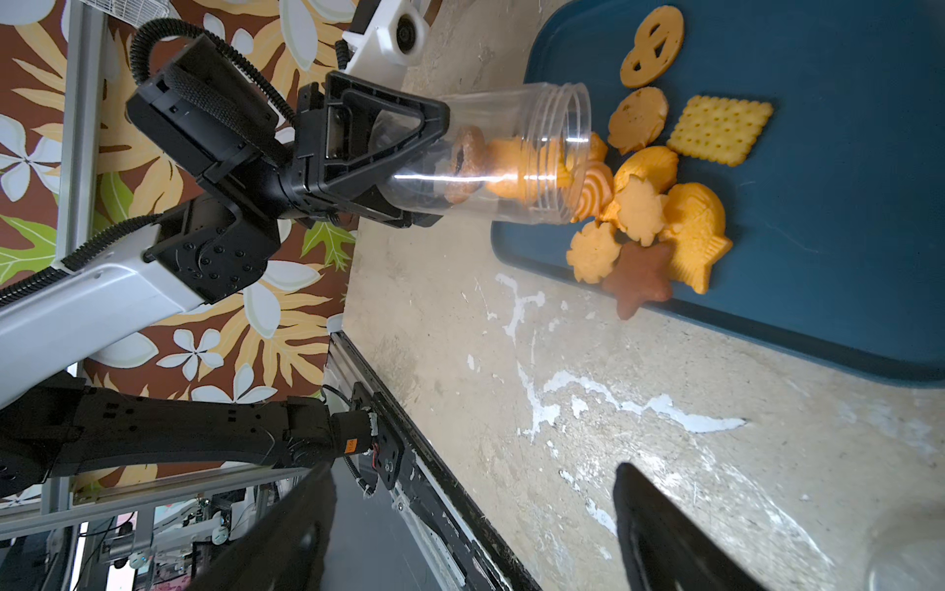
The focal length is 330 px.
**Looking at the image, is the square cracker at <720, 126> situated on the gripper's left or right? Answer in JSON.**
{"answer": "right"}

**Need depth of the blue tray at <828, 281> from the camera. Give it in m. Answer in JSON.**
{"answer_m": 0.163}

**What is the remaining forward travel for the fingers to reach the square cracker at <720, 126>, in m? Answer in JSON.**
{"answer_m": 0.156}

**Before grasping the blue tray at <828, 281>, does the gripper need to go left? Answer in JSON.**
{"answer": false}

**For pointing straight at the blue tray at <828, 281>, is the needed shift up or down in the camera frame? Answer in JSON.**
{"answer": "up"}

